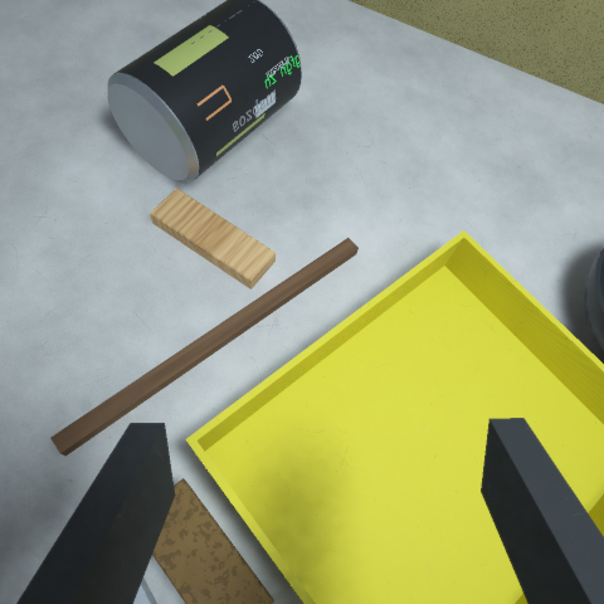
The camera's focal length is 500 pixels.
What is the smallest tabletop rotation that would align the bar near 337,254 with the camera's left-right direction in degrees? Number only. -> 39
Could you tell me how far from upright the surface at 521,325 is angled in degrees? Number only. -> 0
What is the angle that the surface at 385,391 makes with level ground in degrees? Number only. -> 0
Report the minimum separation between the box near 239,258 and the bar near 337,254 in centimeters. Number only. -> 1
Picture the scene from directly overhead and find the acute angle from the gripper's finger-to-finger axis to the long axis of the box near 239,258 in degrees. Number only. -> 34
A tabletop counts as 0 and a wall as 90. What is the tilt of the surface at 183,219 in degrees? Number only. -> 0
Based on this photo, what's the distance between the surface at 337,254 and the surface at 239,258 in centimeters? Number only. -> 6
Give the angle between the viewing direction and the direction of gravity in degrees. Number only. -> 26
